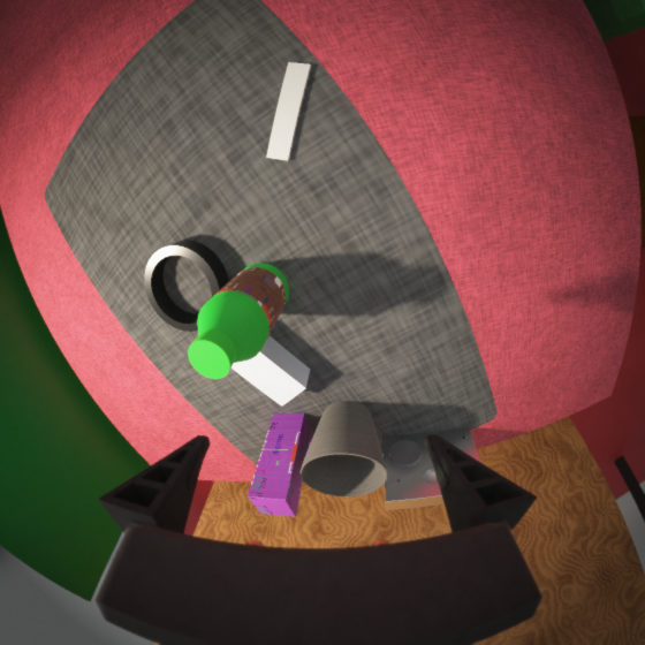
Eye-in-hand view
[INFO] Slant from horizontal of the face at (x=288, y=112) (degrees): 0 degrees
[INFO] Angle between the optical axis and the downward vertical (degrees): 28 degrees
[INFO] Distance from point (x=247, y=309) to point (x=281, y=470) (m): 0.189 m
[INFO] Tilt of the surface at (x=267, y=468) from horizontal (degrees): 90 degrees
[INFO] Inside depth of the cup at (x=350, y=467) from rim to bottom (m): 0.084 m
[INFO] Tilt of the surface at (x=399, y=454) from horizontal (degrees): 90 degrees
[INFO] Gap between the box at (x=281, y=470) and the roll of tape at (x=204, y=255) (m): 0.150 m
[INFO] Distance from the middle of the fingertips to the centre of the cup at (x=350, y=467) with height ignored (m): 0.166 m
